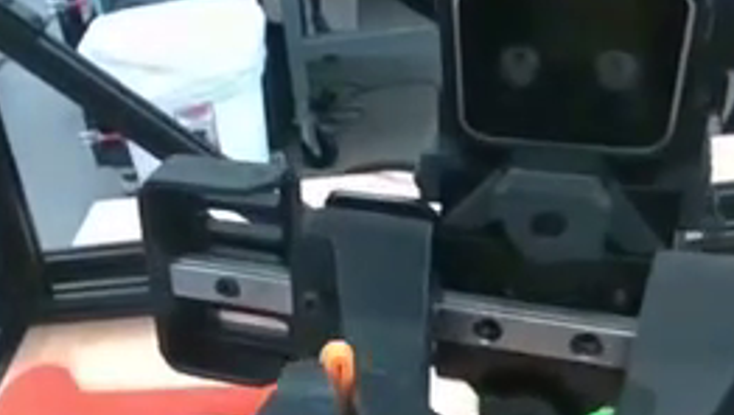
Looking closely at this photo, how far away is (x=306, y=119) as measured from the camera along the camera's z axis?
260.5 cm

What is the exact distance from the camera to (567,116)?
0.628 feet

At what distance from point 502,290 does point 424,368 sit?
0.033 meters

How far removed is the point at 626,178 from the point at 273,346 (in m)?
0.090

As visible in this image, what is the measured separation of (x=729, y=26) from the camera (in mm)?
182

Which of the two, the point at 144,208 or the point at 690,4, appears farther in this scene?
the point at 144,208

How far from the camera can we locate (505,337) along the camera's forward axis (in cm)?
19.6

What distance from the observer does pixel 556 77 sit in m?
0.186

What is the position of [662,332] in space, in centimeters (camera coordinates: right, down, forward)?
(5.2, 2.2, 16.7)

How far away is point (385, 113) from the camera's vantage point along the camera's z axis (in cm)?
282.1

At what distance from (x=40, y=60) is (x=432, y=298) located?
40.1cm

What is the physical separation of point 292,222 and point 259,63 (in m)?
1.979

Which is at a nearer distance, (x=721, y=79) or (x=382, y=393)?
(x=382, y=393)

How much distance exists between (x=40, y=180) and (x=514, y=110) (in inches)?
102.98

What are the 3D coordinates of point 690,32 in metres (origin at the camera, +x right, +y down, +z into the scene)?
(0.057, -0.031, 0.173)

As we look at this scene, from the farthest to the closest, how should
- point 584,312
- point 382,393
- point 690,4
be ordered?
point 584,312 > point 690,4 > point 382,393

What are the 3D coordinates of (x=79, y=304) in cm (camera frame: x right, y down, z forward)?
(-19.3, 6.5, 58.9)

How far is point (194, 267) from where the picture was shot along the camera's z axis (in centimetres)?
20.8

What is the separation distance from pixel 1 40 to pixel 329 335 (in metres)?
0.394

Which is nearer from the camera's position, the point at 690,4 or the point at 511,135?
the point at 690,4

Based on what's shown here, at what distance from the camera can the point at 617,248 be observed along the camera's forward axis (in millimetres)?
192

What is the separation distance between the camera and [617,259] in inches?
7.54

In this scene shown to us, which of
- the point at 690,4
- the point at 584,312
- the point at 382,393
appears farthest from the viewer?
the point at 584,312
